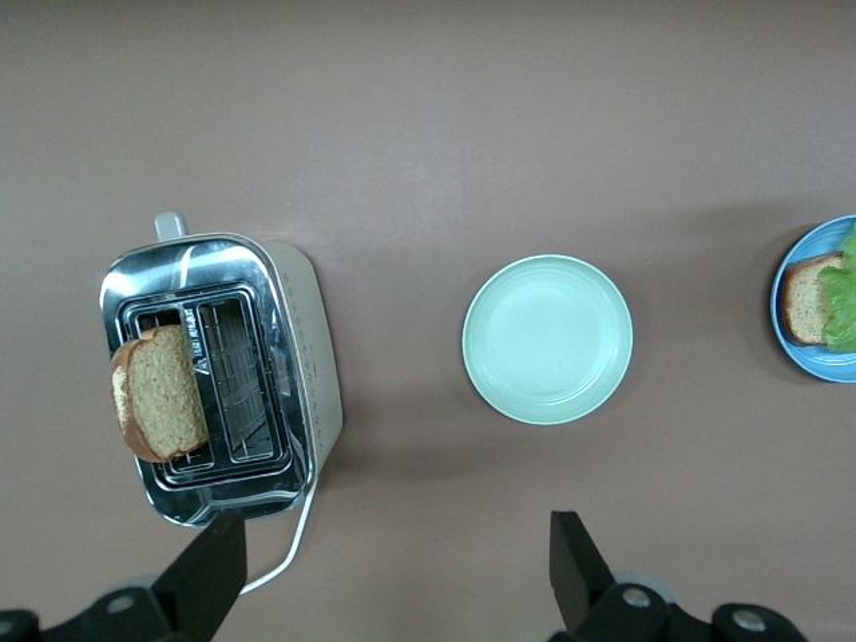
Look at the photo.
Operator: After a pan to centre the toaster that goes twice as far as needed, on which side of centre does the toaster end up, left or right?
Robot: Right.
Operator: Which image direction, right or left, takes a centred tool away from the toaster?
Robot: Right.
